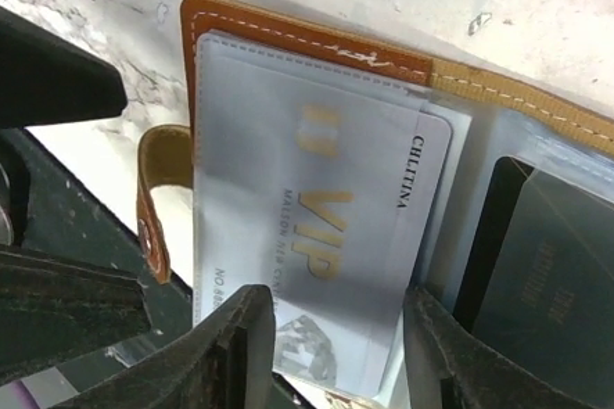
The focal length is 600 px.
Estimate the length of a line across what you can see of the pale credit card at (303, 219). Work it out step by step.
Physical size ≈ 5.5 cm
Edge pixels: (194, 189), (417, 250)
Size in pixels = √((417 − 194)² + (250 − 189)²) = 231 px
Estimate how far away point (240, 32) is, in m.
0.139
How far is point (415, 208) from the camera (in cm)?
13.0
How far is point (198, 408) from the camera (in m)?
0.080
